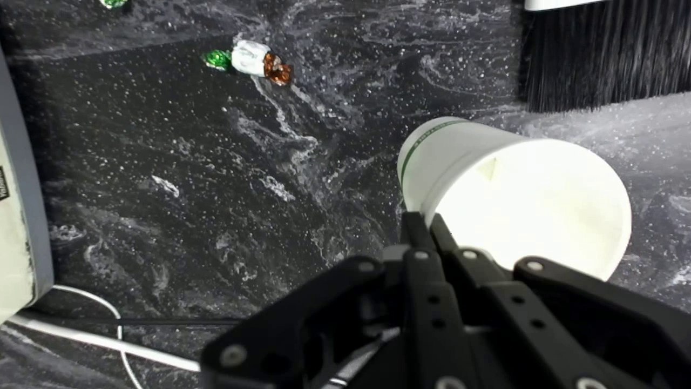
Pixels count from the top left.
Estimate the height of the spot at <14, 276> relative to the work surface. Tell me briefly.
It's 41 mm up.
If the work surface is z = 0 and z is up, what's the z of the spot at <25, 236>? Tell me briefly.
Its height is 28 mm.
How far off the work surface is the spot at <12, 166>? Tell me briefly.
It's 29 mm up.
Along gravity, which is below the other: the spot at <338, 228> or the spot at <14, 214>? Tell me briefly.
The spot at <338, 228> is lower.
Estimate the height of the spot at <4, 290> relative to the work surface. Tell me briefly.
It's 51 mm up.
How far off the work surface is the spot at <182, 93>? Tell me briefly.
It's 0 mm up.
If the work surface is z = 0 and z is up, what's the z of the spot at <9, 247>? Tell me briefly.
It's 42 mm up.
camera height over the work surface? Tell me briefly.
It's 273 mm up.
